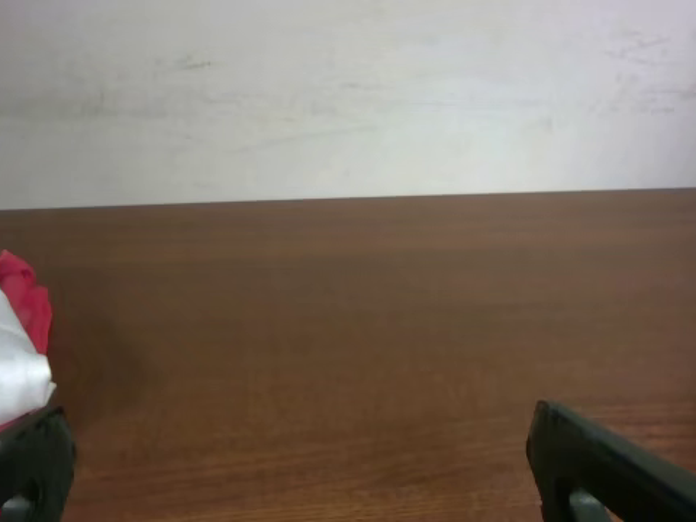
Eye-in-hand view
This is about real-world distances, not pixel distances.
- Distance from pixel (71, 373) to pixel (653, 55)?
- Approx. 29.4in.
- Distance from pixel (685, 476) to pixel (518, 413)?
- Approx. 11.0in.
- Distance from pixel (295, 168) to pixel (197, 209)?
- Approx. 5.3in.
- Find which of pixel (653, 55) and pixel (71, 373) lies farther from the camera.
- Pixel (653, 55).
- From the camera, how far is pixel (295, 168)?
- Approx. 23.9in.
